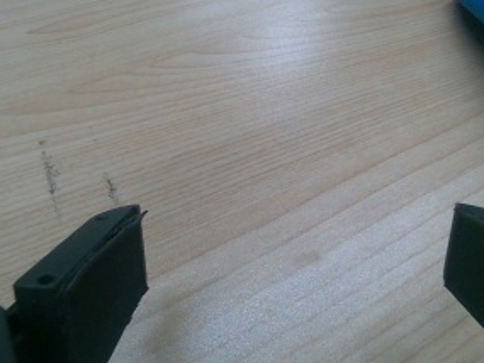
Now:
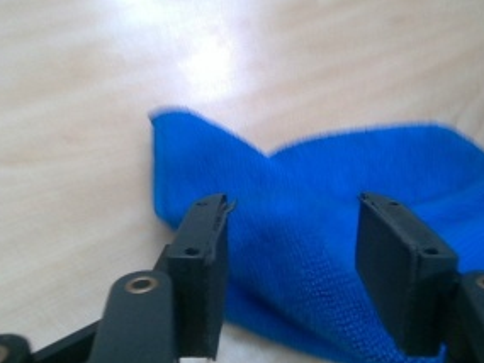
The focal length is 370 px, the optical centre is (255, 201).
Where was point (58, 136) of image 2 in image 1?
[238, 32]
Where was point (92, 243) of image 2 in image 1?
[285, 120]
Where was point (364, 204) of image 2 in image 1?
on the gripper
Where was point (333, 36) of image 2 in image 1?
out of view
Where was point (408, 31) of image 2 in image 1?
out of view
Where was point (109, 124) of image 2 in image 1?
[282, 24]
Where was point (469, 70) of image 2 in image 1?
out of view
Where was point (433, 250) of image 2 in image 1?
on the gripper
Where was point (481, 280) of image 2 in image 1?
on the gripper
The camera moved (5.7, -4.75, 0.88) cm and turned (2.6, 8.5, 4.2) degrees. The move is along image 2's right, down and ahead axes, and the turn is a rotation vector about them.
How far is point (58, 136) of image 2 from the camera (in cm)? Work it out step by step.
Match in image 1: (238, 32)
Lens distortion: small
Without the rotation = (238, 32) rotated by (-2.6, -8.5, -4.2) degrees = (171, 52)
Shift in x = 171 - 58 = 113 px
Pixels from centre = 171 - 255 = -84 px
Depth = (focal length * move right - pixels from centre * move ahead) / shift = (370 * 5.7 - (-84) * 0.88) / 113 = (2109 - (-73.92)) / 113 = 2182.92 / 113 = 19.3 cm
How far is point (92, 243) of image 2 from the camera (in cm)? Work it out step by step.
Match in image 1: (285, 120)
Lens distortion: small
Without the rotation = (285, 120) rotated by (-2.6, -8.5, -4.2) degrees = (225, 137)
Shift in x = 225 - 92 = 133 px
Pixels from centre = 225 - 255 = -30 px
Depth = (focal length * move right - pixels from centre * move ahead) / shift = (370 * 5.7 - (-30) * 0.88) / 133 = (2109 - (-26.4)) / 133 = 2135.4 / 133 = 16.1 cm
